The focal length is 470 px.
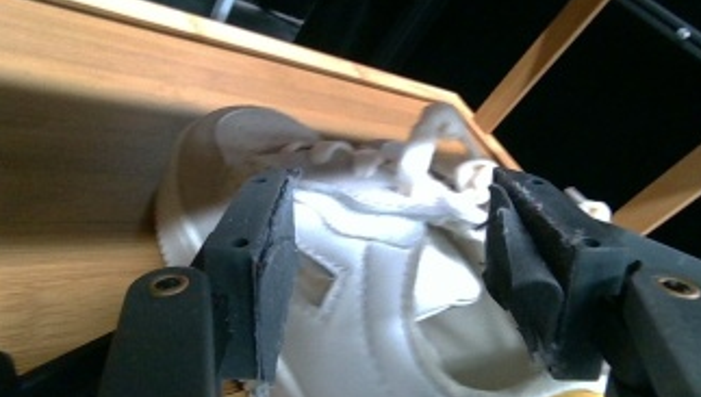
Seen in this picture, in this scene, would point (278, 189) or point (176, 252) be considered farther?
point (176, 252)

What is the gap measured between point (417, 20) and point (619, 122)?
0.64m

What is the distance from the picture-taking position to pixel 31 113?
0.16 m

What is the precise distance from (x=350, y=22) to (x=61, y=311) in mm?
1404

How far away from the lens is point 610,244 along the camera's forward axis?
2.80 inches

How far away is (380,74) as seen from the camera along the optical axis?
14.19 inches

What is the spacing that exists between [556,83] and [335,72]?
37.65 inches

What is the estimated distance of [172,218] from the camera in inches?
5.42

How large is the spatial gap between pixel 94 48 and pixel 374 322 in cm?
18.0

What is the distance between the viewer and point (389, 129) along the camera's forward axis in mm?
317

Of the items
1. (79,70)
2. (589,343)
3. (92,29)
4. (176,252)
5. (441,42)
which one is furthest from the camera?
(441,42)

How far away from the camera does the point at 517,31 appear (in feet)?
4.04

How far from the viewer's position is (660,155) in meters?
0.98

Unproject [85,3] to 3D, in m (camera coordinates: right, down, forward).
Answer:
(-0.121, -0.089, 0.210)

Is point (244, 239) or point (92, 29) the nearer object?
point (244, 239)

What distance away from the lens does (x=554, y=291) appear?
0.242 ft

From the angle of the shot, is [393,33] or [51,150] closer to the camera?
[51,150]

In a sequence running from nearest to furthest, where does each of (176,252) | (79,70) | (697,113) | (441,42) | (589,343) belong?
(589,343) → (176,252) → (79,70) → (697,113) → (441,42)

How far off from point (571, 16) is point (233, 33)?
236 mm

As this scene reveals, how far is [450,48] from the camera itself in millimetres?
1373

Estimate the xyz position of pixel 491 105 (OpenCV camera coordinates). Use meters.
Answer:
(0.115, -0.076, 0.378)

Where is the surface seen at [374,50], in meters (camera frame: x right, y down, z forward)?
(0.076, -0.471, 1.481)

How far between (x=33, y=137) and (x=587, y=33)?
117.0 cm
